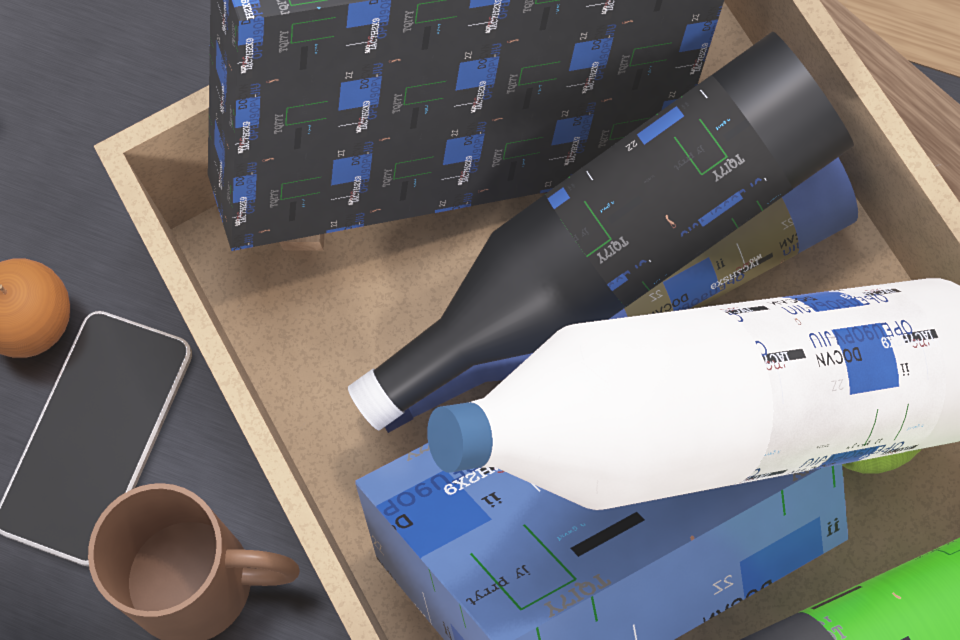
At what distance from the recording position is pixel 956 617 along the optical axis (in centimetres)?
106.1

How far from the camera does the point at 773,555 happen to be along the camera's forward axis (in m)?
1.084

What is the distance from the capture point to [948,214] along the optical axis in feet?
3.683

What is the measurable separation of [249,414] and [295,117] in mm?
162

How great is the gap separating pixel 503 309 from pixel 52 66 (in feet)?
1.332

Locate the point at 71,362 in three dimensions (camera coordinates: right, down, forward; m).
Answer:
(-0.250, 0.026, 1.264)

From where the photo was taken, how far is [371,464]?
1.229 metres

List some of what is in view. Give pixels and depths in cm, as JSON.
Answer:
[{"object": "bottle", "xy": [719, 395], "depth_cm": 96.1}]

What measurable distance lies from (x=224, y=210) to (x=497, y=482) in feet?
0.756

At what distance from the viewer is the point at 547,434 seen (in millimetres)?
933

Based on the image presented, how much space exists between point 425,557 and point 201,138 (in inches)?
11.91

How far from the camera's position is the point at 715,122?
42.80 inches

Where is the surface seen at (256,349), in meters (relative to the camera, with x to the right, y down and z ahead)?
(-0.136, 0.018, 1.260)

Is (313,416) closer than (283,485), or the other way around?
(283,485)

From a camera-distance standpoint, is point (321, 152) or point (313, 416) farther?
point (313, 416)

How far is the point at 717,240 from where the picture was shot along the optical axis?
111.6 cm

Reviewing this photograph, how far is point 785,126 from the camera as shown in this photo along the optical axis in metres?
1.082

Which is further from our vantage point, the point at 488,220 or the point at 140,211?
the point at 488,220
